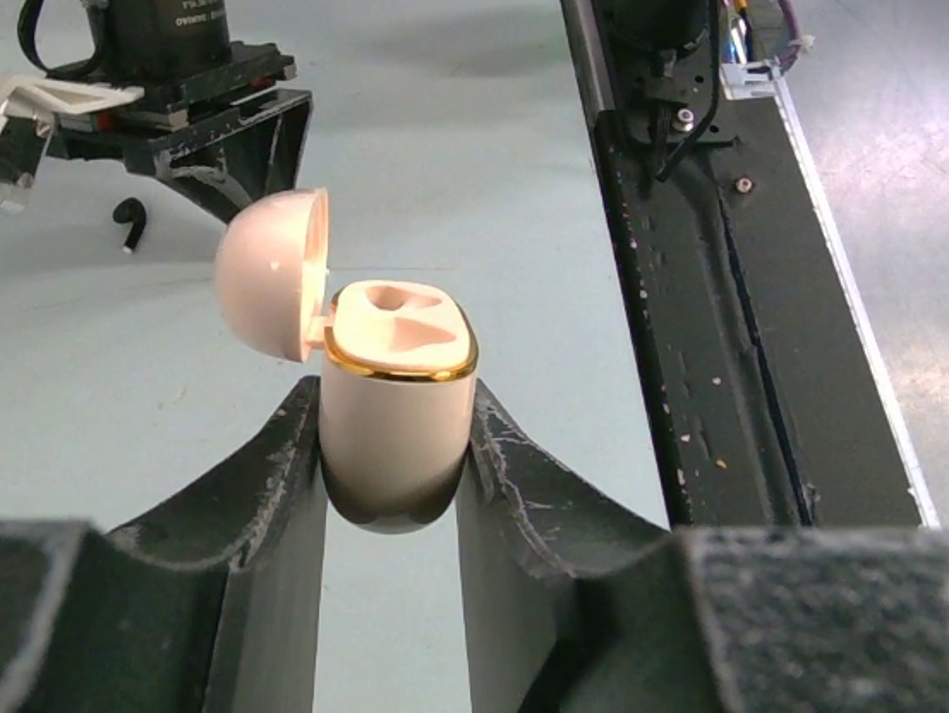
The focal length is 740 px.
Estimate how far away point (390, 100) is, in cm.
47.2
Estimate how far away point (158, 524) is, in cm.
7.8
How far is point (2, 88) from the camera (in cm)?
24.8
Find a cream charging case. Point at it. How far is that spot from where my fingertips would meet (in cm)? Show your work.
Where the fingertips would meet: at (398, 396), depth: about 14.9 cm
Cream charging case: at (388, 334), depth: about 10.6 cm
Ahead = object depth - fingertip depth = 10.6 - 14.9 = -4.3 cm
Right of the fingertips: about -0.1 cm
Down from the fingertips: about -1.4 cm
Straight-line distance = sqrt(ahead^2 + right^2 + down^2) = sqrt((-4.3)^2 + (-0.1)^2 + (-1.4)^2) = 4.5 cm
